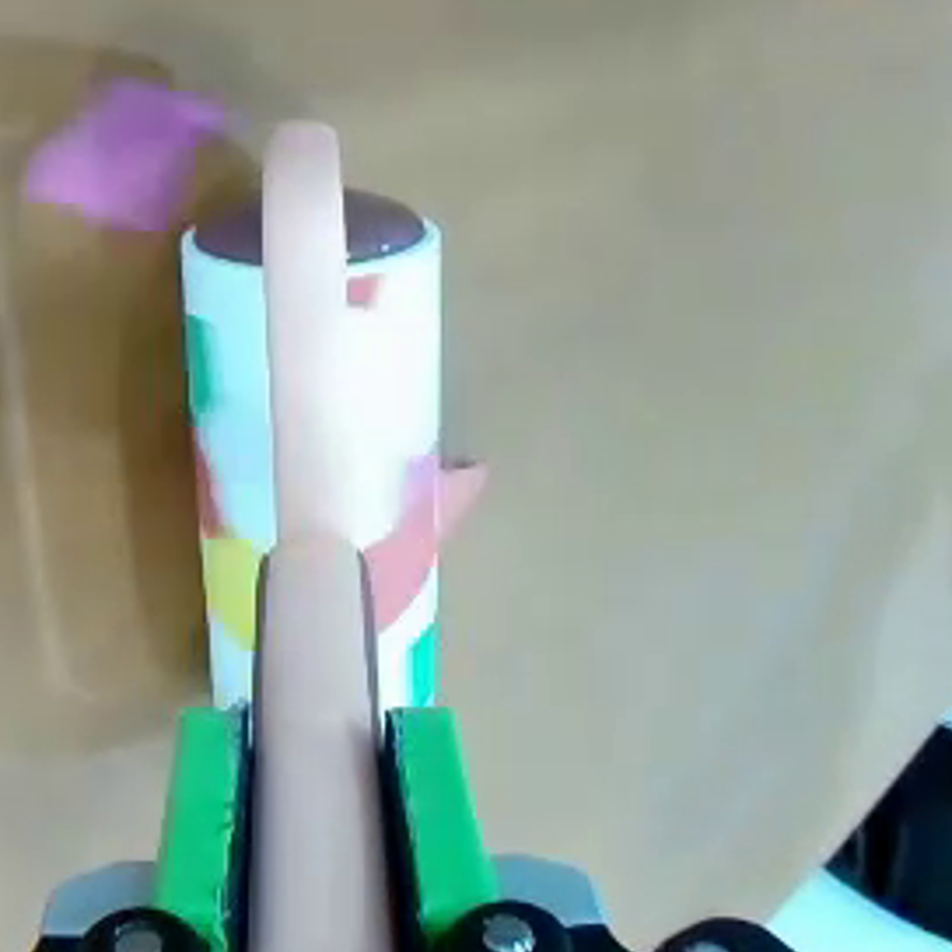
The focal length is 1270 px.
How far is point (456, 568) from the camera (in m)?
0.320
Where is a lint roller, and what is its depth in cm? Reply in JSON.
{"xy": [316, 411], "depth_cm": 16.8}
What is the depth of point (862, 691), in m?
0.628
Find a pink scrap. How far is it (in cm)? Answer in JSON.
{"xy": [124, 155], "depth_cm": 21.4}
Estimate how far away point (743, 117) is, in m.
0.362
